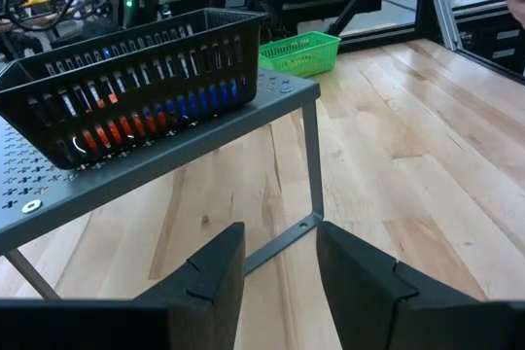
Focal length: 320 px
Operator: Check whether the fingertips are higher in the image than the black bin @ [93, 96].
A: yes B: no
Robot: B
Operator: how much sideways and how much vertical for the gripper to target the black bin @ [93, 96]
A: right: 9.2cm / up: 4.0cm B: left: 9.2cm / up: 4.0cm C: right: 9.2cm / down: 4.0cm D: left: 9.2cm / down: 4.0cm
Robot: B
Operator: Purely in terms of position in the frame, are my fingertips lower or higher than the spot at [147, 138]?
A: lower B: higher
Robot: A
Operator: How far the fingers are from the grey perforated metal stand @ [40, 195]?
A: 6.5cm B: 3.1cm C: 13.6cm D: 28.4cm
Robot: C
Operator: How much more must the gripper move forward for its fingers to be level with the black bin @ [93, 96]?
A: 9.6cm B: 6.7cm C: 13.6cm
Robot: B
